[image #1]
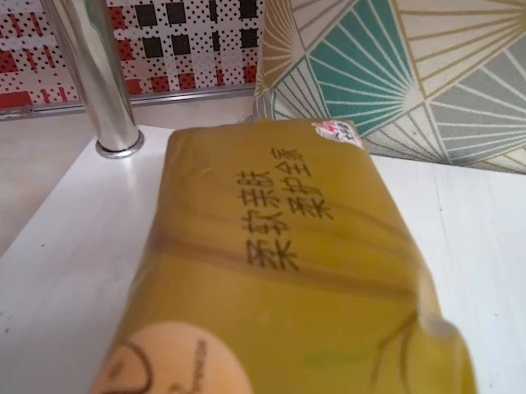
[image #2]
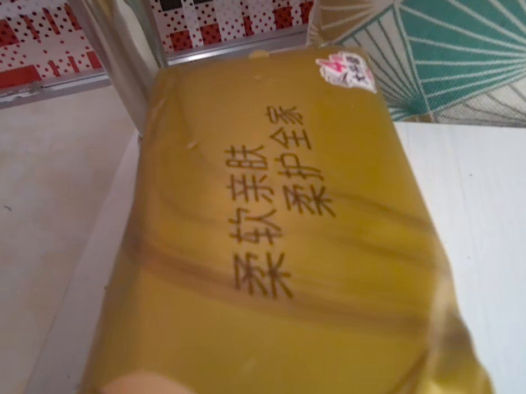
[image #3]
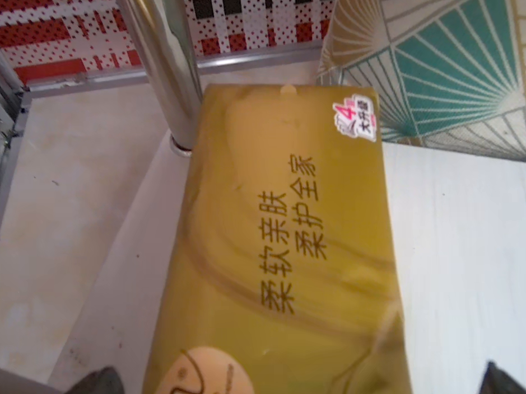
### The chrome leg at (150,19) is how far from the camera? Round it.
Close to 18 cm.

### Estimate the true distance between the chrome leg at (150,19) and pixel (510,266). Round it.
I'd say 22 cm.

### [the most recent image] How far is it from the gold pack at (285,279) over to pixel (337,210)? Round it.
Straight line: 3 cm.

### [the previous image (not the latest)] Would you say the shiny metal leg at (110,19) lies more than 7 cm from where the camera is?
Yes

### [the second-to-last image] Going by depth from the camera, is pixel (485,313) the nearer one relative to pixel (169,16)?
Yes

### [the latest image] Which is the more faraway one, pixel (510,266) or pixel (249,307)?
I'd go with pixel (510,266).

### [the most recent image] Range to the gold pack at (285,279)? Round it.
Its depth is about 12 cm.

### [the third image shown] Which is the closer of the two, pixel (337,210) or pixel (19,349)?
Pixel (337,210) is closer to the camera.

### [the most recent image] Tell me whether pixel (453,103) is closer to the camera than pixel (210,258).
No

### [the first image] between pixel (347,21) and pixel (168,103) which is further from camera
That's pixel (168,103).

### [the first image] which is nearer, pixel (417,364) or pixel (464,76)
It's pixel (417,364).

